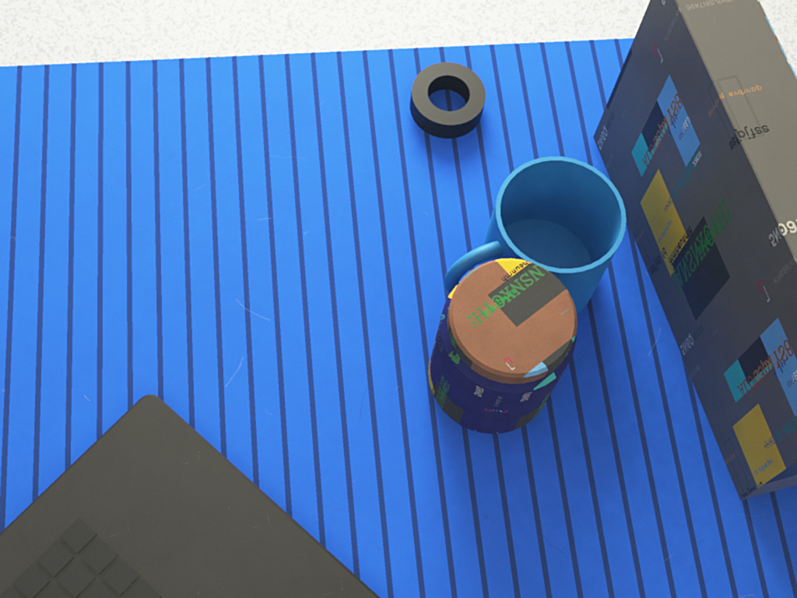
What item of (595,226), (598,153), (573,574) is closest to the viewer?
(573,574)

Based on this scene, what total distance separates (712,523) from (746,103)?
278mm

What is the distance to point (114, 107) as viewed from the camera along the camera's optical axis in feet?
2.77

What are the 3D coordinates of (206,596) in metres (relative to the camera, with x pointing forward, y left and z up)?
(0.693, 0.118, -0.183)

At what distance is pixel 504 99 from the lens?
2.849 feet

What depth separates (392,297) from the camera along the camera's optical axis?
0.80m

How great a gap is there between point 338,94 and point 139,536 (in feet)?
1.18

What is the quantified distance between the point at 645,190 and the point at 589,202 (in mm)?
43

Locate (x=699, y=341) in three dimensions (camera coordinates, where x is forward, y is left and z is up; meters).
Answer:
(0.756, -0.202, -0.028)

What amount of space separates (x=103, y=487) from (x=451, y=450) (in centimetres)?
22.7

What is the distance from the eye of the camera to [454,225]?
82.1 centimetres

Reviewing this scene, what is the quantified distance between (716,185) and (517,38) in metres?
1.07

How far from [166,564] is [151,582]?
0.54 inches

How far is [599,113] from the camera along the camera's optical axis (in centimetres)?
86.9

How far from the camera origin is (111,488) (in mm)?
716

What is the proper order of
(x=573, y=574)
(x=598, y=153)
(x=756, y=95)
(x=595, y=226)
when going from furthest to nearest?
(x=598, y=153) > (x=595, y=226) > (x=573, y=574) > (x=756, y=95)

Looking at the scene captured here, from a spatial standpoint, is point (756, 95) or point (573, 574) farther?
point (573, 574)

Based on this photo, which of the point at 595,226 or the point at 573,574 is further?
the point at 595,226

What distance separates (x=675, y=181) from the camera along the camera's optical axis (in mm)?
734

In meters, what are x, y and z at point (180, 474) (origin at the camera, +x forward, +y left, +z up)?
(0.723, 0.140, -0.113)

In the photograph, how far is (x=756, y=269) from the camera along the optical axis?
65.7cm

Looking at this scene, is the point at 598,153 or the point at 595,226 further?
the point at 598,153

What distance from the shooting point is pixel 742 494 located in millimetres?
745
